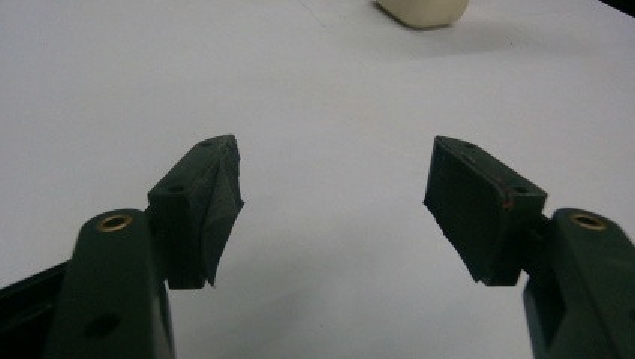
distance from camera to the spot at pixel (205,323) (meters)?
I'd estimate 0.120 meters.
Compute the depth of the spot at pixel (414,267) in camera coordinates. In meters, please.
0.151 meters.
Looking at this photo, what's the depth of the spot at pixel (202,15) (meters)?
0.276 meters from the camera.
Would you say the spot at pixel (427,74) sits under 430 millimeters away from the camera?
Yes.
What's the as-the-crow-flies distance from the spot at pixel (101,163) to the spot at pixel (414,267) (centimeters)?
~16.0 centimeters
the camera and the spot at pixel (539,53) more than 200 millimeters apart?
Yes.
